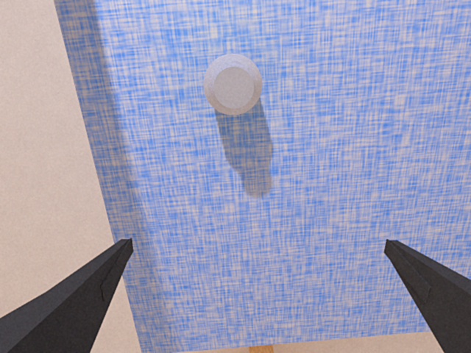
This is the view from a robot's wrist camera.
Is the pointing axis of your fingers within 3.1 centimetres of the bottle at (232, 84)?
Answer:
nope
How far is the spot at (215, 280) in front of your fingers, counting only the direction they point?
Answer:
25.3 centimetres
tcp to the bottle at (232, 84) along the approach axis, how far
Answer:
14.0 centimetres
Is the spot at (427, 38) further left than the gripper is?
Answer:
nope
